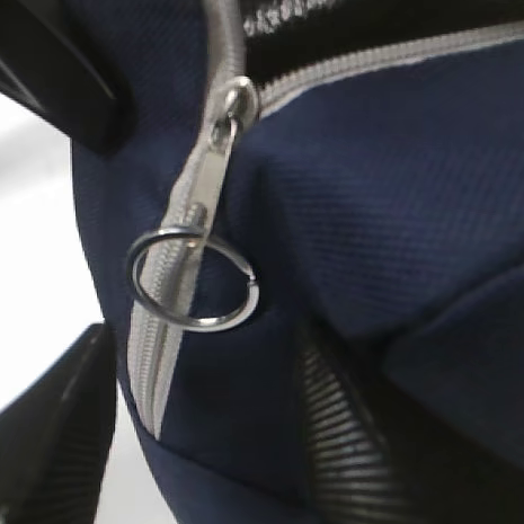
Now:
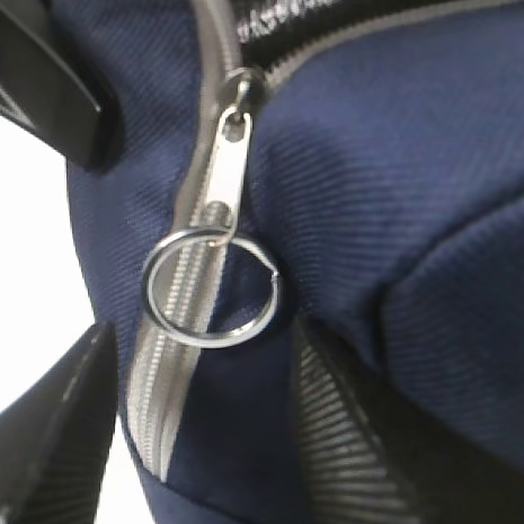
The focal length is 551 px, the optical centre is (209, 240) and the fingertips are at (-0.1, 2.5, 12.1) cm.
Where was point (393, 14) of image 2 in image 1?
[401, 42]
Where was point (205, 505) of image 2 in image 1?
[196, 461]
